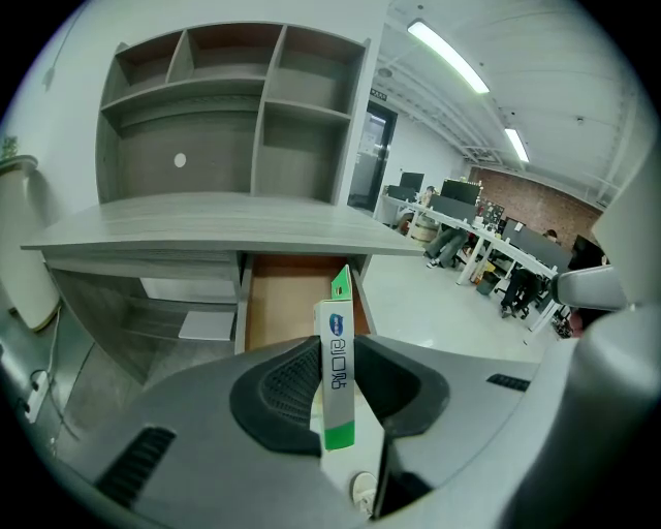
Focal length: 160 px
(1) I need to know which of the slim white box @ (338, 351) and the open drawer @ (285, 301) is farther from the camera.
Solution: the open drawer
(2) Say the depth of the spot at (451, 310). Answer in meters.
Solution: 1.262 meters
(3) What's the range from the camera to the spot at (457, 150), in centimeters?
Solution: 297.2 centimeters
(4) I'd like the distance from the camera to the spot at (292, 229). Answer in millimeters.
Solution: 212 millimeters
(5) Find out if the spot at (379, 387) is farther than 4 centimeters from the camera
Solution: yep
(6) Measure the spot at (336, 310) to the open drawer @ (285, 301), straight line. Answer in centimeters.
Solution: 18.9 centimeters
